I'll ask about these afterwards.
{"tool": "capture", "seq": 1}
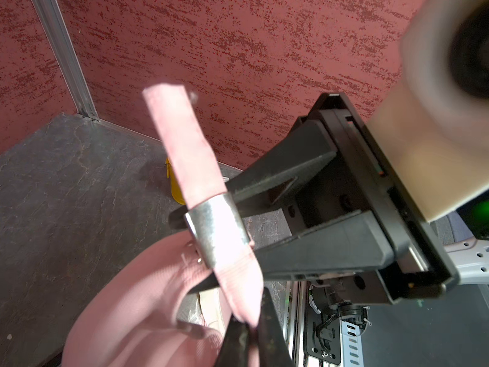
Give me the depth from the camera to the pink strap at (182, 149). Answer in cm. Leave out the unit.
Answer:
7.2
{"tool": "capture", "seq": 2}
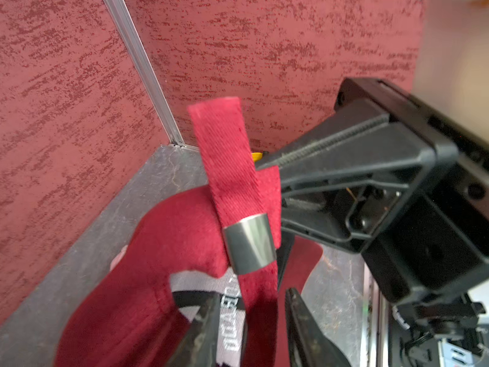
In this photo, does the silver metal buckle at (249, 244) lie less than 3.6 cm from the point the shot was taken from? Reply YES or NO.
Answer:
NO
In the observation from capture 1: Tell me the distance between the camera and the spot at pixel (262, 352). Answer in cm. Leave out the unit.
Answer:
6.2
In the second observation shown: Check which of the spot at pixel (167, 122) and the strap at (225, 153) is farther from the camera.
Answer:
spot at pixel (167, 122)
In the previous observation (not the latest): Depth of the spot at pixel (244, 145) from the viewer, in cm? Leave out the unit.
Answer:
61.9
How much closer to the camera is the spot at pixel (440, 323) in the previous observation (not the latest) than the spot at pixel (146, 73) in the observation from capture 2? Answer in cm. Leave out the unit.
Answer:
17.8
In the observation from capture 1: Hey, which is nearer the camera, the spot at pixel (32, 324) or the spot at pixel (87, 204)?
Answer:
spot at pixel (32, 324)
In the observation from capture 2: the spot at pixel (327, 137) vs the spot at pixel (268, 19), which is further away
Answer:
spot at pixel (268, 19)
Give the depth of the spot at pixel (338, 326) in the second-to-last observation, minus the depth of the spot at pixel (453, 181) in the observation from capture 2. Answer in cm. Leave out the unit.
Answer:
33.0
